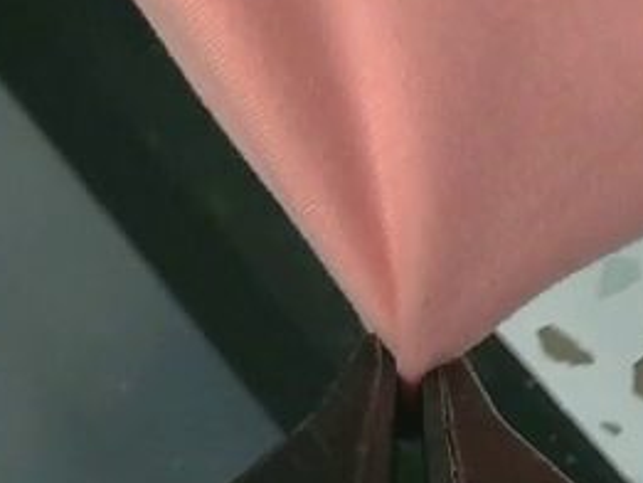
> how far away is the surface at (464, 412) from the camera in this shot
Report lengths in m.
~0.104 m
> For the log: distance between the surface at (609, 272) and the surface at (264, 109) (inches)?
~6.6 in
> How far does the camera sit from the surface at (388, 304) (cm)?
~13.1 cm
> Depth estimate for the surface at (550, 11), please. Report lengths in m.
~0.146 m
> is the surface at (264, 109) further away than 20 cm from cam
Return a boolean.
False
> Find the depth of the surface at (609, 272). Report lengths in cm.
~27.7 cm
